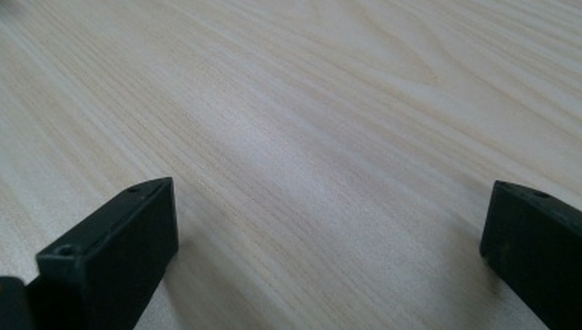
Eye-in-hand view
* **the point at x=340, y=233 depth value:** 10.0 centimeters
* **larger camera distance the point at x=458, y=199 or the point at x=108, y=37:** the point at x=108, y=37
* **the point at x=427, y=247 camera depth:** 9.8 centimeters
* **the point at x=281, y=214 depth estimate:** 10.4 centimeters
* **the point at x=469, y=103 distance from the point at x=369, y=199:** 5.7 centimeters
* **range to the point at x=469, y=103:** 12.3 centimeters
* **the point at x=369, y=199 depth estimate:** 10.6 centimeters
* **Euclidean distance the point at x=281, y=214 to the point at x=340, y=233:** 1.9 centimeters
